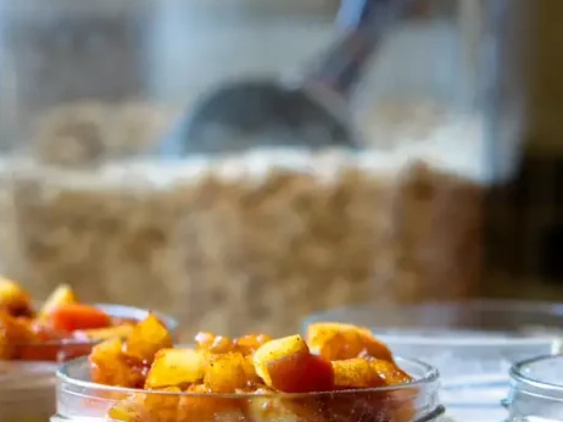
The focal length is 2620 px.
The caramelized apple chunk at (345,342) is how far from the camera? 0.566 meters
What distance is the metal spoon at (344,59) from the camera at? 0.796 meters
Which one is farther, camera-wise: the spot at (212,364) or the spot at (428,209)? The spot at (428,209)
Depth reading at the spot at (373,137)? 0.793 meters
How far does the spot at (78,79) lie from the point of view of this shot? 0.798 meters
